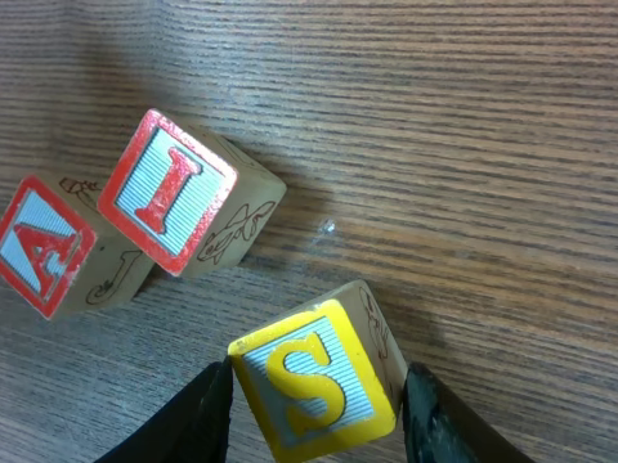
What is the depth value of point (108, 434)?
0.143 meters
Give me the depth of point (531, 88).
0.101 meters
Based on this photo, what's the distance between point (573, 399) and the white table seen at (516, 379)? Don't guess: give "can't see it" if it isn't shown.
can't see it
